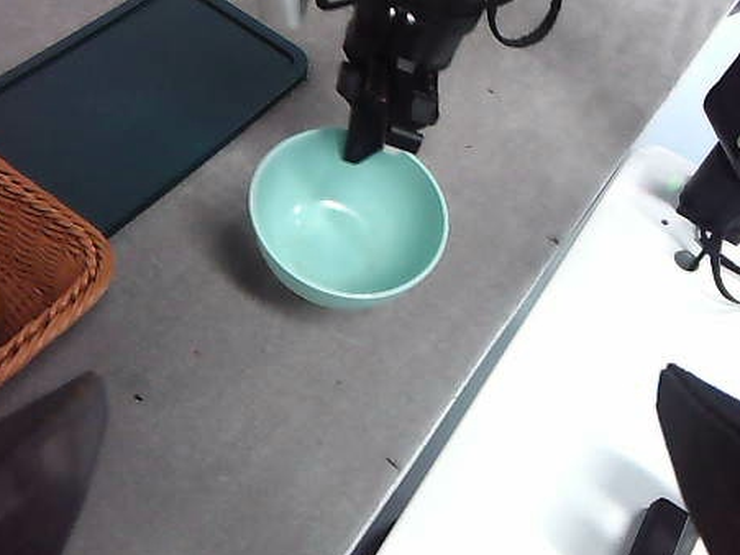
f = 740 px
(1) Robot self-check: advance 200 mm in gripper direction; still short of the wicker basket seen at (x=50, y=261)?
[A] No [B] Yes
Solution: B
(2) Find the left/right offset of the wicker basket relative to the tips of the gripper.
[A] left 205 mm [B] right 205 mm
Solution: A
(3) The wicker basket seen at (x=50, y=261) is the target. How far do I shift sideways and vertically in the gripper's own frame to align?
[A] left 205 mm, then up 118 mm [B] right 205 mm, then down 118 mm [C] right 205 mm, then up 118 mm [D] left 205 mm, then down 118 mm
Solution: D
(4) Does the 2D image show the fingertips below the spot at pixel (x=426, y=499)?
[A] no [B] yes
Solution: A
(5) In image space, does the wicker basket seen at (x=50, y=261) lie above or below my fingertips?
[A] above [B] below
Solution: A
